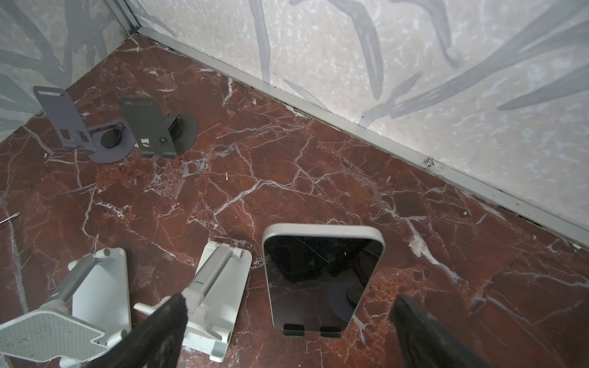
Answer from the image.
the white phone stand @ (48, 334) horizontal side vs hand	left
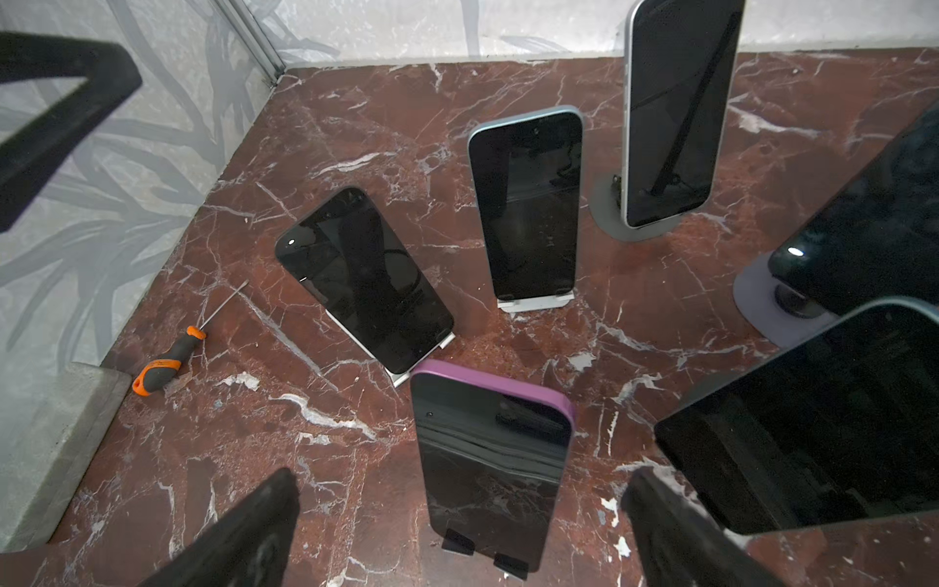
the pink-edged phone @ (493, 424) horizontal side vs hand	right
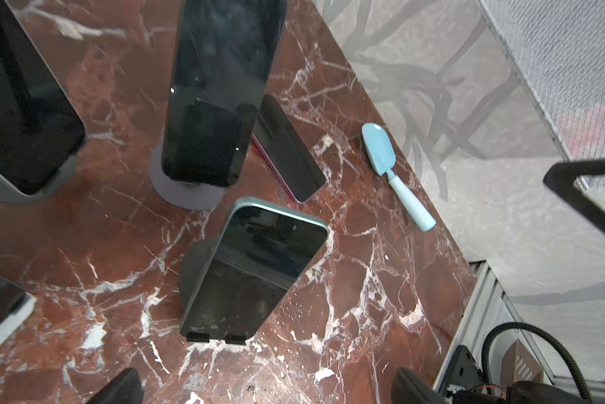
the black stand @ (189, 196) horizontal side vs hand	left
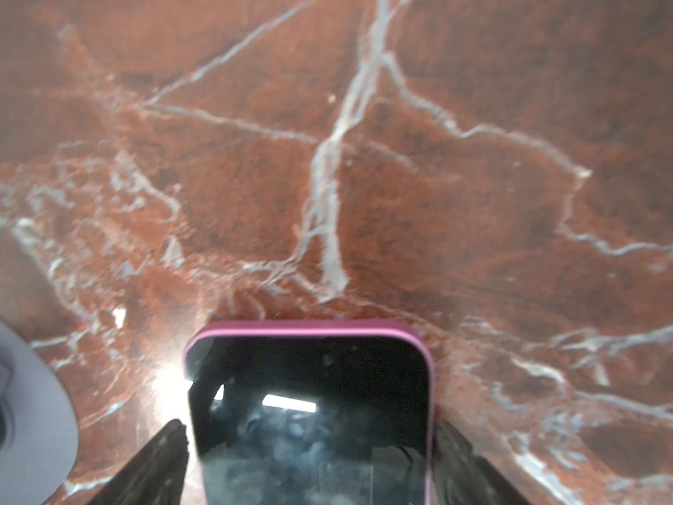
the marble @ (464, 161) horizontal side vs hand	right
